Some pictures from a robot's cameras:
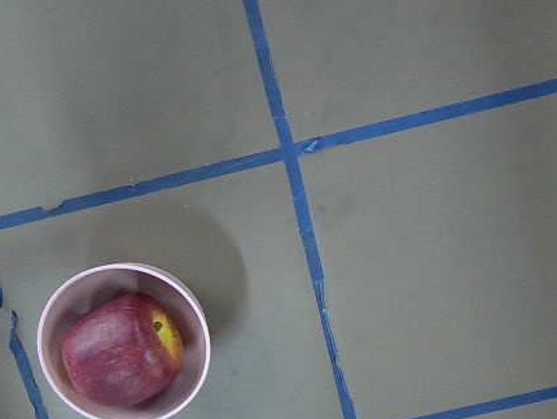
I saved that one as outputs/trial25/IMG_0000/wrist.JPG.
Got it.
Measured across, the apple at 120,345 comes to 3 in.
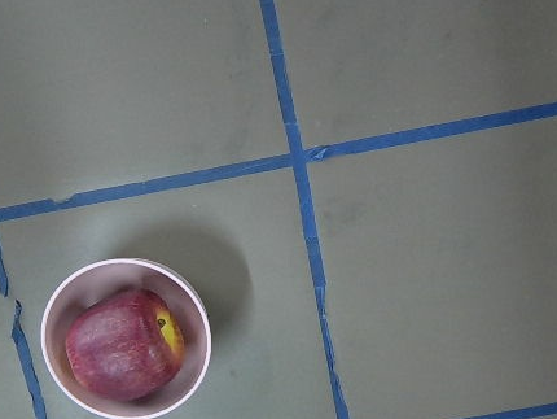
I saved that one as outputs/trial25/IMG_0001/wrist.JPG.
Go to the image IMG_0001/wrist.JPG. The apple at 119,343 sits 17 in from the camera.
